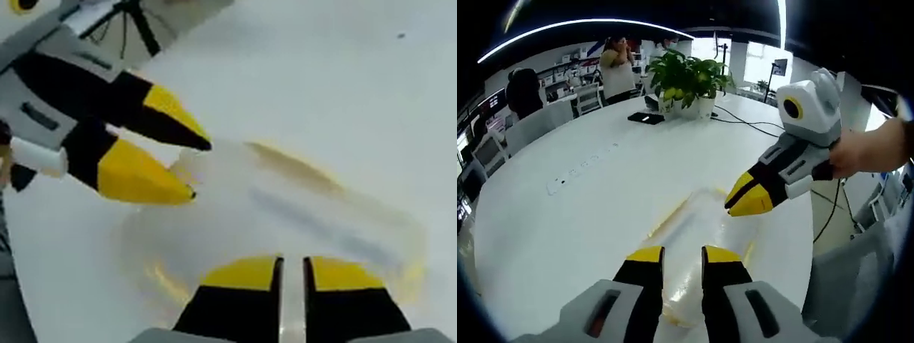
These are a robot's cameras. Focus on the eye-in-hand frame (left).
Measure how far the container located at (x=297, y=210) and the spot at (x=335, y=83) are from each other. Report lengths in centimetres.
Close to 18.0 cm.

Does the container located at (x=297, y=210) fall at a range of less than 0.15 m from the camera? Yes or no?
No.

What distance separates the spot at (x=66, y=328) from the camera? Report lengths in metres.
Roughly 0.258 m from the viewpoint.

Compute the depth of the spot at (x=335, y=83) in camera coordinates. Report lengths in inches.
It's about 13.8 in away.

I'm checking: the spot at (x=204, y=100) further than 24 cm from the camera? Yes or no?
Yes.

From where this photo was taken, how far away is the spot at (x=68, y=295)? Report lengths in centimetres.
Roughly 28.6 cm from the viewpoint.

